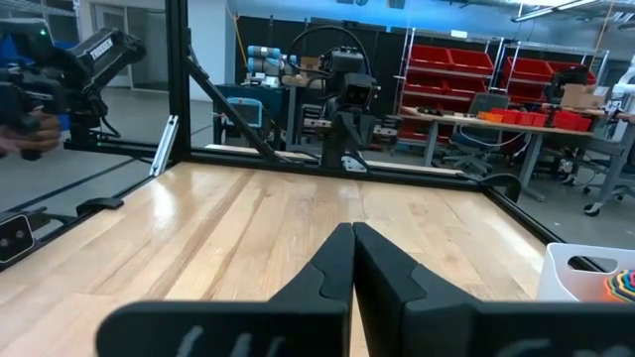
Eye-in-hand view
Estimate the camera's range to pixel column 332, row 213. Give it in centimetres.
56.5 cm
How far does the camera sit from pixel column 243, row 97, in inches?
107.7 in
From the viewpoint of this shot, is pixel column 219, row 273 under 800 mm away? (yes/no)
yes
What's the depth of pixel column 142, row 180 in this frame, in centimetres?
61.2 cm
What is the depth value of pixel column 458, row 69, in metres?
3.656 m
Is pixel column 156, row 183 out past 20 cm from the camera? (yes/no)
yes
